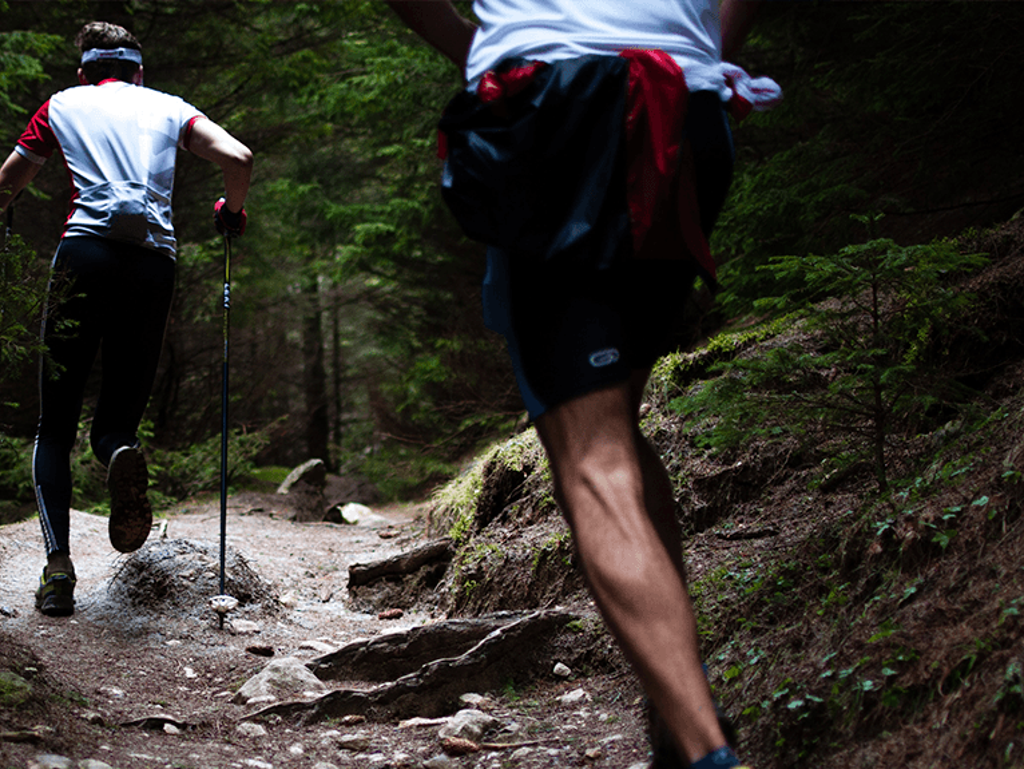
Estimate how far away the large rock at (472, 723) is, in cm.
300.0
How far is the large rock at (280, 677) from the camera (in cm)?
354.9
